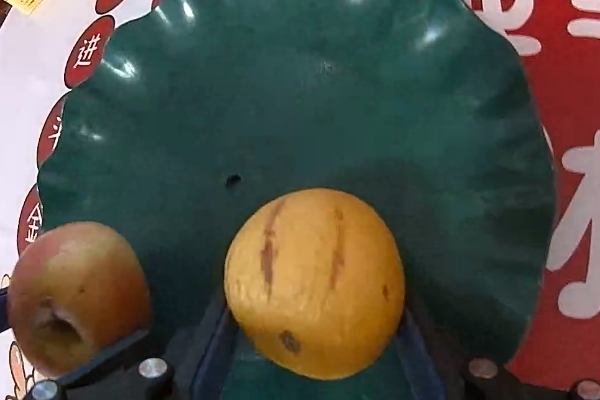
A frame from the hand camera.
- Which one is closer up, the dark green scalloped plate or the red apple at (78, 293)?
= red apple
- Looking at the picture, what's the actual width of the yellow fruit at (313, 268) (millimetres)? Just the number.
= 47
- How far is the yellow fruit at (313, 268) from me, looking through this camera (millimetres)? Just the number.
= 91
